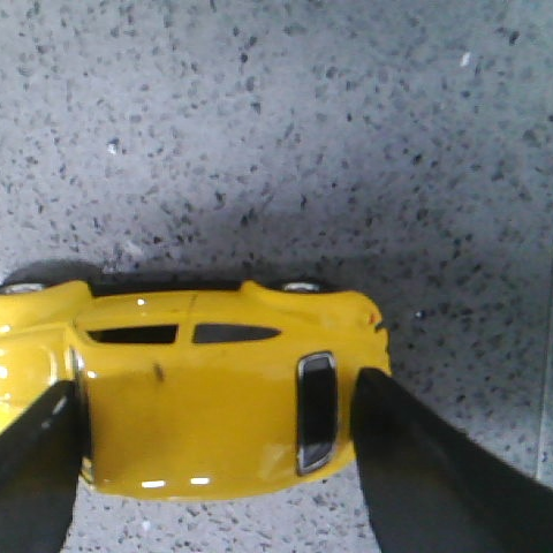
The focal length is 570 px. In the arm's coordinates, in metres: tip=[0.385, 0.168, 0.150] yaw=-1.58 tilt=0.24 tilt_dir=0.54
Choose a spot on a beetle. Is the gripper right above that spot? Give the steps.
Beetle: pixel (175, 392)
Where the gripper would land: (227, 418)
Error right in the picture ≈ -0.010 m
Error up in the picture ≈ 0.007 m
Picture right, in the arm's axes = (cos(yaw), sin(yaw)) = (cos(-1.58), sin(-1.58)) = (-0.009, -1.000)
Picture up, in the arm's axes = (-sin(yaw), cos(yaw)) = (1.000, -0.009)
Move = error right · picture right + error up · picture up = -0.010 · (-0.009, -1.000) + 0.007 · (1.000, -0.009) = (0.007, 0.010) m
Goal = tip + move = (0.385, 0.168) + (0.007, 0.010) = (0.392, 0.178) m
Length of the move = √(0.007² + 0.010²) = 0.012 m
Lined up (within 0.02 m)? 0.012 < 0.02, so yes
